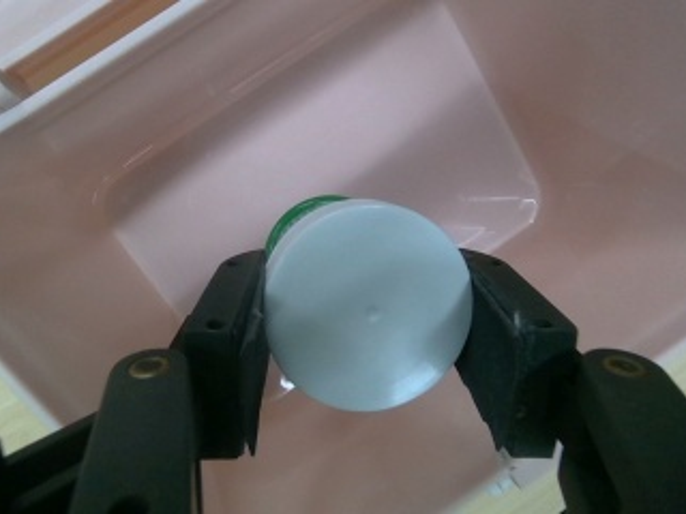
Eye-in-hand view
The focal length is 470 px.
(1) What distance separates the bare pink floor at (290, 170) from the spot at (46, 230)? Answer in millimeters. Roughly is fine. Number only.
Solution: 115
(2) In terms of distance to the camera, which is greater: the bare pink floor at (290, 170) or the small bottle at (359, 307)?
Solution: bare pink floor
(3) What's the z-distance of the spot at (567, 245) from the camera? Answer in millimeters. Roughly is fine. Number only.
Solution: 237
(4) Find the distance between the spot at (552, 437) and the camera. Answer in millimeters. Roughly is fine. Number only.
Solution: 78
